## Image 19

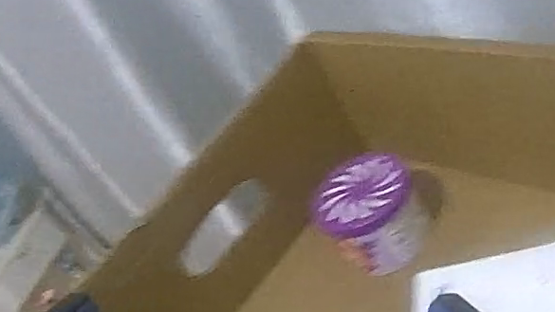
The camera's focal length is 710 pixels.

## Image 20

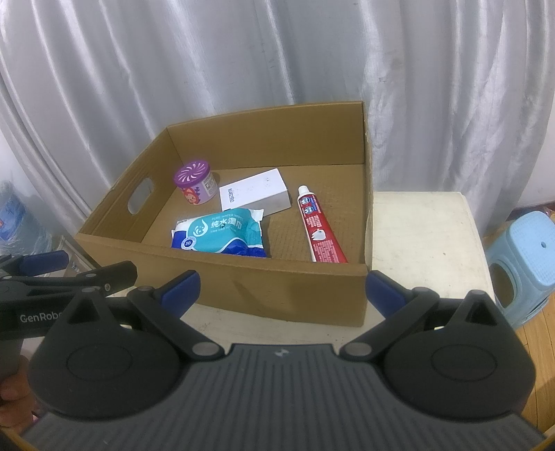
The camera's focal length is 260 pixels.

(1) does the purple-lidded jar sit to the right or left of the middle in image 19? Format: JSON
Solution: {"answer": "right"}
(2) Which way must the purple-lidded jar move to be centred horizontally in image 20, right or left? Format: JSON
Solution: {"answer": "right"}
